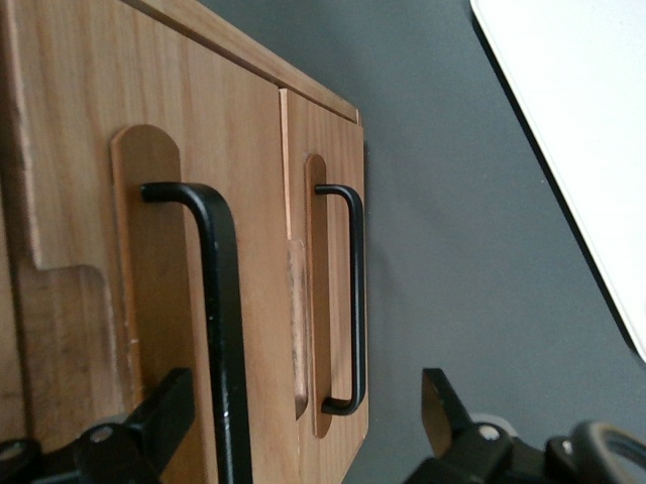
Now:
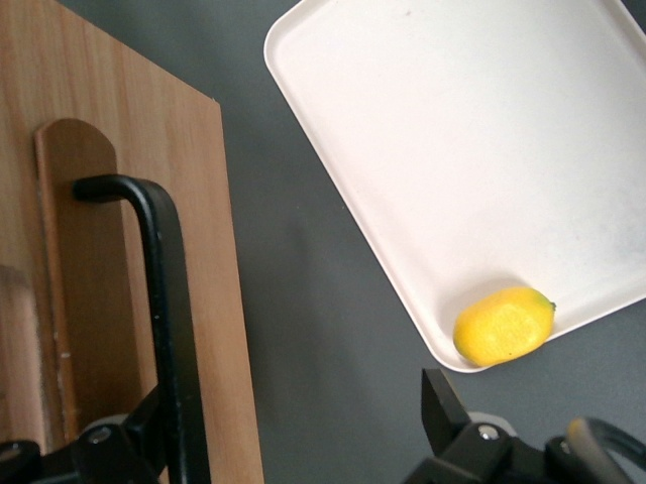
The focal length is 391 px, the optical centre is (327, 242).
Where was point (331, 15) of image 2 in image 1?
out of view
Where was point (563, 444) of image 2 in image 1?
on the gripper
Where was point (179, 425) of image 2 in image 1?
on the gripper
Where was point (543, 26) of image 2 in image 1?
out of view
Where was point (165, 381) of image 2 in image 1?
on the gripper
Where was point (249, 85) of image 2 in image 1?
[441, 29]
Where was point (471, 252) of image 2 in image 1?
out of view
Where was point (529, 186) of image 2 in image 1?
out of view
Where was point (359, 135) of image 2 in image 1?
[579, 96]
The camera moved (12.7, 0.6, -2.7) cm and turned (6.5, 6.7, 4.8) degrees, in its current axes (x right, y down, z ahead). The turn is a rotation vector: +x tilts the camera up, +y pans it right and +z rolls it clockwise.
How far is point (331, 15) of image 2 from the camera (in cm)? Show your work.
Same point in image 1: out of view, so can't triangulate
Depth by eye ~ 37.8 cm
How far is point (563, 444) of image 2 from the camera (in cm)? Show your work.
Same point in image 1: it moves with the camera, so can't triangulate
Depth by eye ~ 8.9 cm
